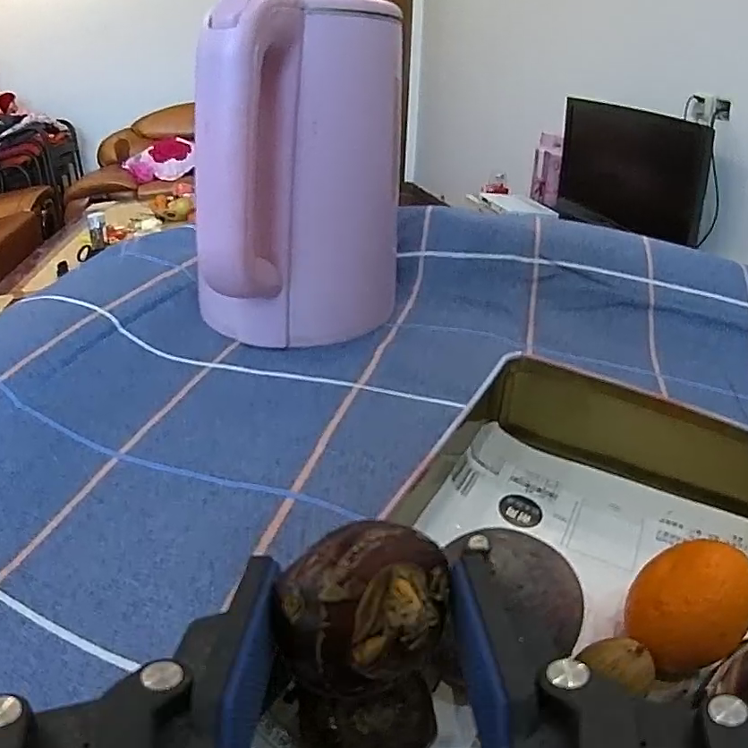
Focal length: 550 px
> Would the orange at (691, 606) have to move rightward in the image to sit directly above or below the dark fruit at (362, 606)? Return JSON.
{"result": "no"}
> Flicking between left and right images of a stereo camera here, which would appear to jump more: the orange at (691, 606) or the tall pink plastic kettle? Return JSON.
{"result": "the orange"}
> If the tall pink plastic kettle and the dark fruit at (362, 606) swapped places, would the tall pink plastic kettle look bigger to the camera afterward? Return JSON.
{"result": "yes"}
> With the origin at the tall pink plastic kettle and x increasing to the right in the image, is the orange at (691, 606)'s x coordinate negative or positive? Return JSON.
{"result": "positive"}
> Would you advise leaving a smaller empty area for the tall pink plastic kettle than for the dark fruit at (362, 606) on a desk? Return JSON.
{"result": "no"}
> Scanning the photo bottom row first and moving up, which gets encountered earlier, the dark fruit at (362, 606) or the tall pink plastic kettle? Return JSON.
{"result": "the dark fruit"}
